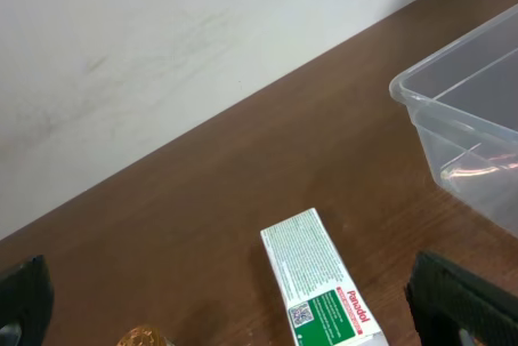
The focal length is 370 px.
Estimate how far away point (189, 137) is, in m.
0.615
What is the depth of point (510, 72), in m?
0.298
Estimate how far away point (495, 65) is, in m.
0.292
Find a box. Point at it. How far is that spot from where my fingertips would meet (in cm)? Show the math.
Where the fingertips would meet: at (230, 272), depth ≈ 9.5 cm
Box: at (330, 315), depth ≈ 22.9 cm
Forward = object depth - fingertip depth = 22.9 - 9.5 = 13.4 cm
Right of the fingertips ≈ 6.0 cm
Down from the fingertips ≈ 7.5 cm
Distance = sqrt(forward^2 + right^2 + down^2) = sqrt(13.4^2 + 6.0^2 + 7.5^2) = 16.5 cm
